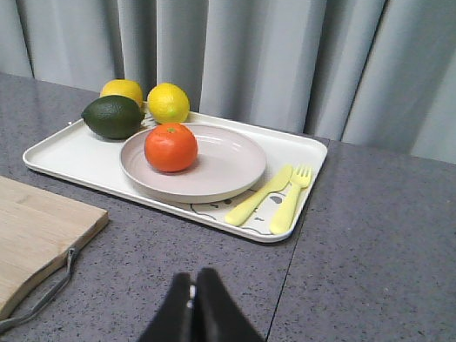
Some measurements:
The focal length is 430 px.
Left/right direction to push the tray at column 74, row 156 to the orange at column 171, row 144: right.
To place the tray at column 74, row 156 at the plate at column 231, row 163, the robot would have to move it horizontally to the right in the image.
